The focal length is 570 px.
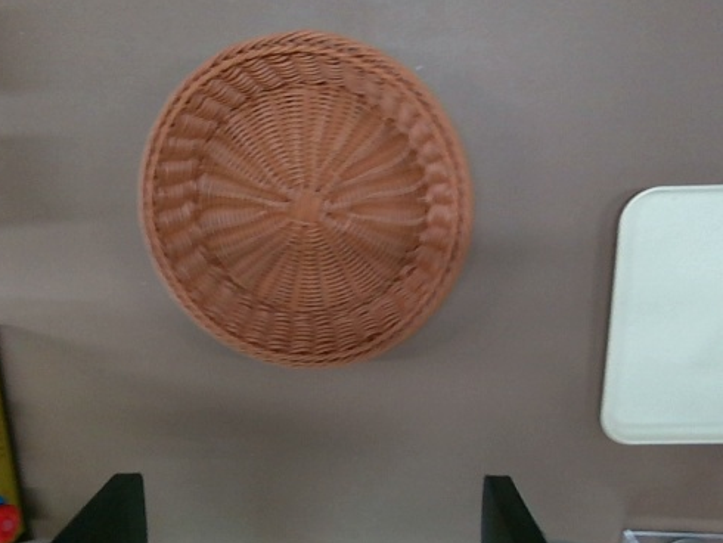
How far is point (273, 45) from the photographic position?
0.469 metres

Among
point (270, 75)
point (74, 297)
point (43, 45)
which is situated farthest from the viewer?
point (74, 297)

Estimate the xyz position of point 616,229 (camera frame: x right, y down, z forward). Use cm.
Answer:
(24.2, -4.0, 54.5)

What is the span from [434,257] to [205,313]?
221 millimetres

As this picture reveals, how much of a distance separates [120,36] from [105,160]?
114 millimetres

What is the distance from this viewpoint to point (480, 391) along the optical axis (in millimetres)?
593

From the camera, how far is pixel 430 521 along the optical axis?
2.085 ft

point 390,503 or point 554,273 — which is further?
point 390,503

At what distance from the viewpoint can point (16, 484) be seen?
644mm

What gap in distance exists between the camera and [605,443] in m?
0.599

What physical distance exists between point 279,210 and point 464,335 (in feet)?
0.728

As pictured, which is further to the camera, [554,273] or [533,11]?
[554,273]

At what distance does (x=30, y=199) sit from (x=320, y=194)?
0.295 metres

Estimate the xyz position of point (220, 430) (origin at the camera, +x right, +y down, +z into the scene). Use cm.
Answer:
(-15.5, 17.5, 62.4)

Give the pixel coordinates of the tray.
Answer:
(711,323)

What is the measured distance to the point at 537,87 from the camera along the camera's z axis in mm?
520

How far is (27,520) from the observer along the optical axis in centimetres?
66.8

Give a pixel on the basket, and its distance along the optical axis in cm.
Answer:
[306, 198], 54.5 cm

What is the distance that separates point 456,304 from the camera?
0.572 metres
